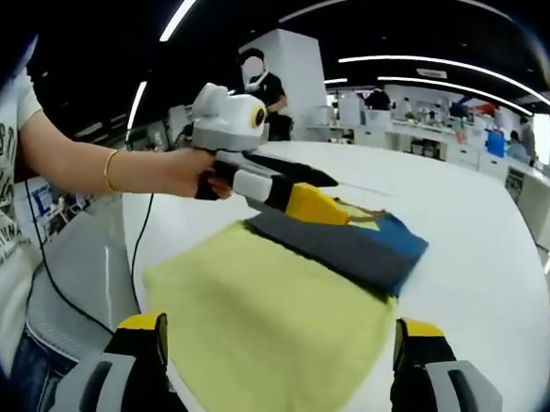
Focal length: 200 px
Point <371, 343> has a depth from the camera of 155mm.
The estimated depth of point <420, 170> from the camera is 617mm.
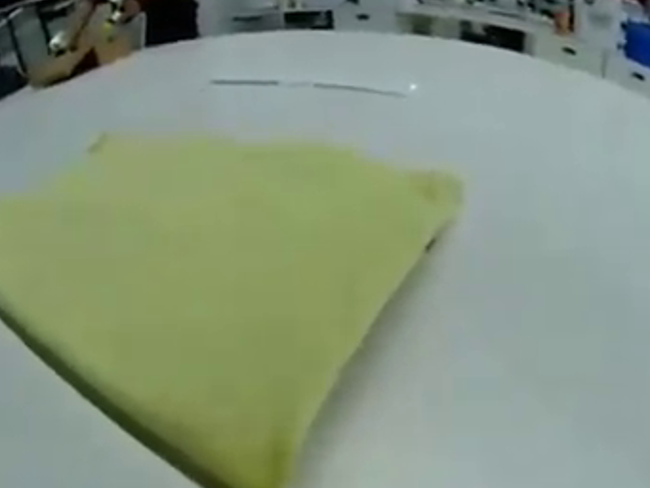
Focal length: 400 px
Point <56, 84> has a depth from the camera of 1074mm.
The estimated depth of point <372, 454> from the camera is 124mm.
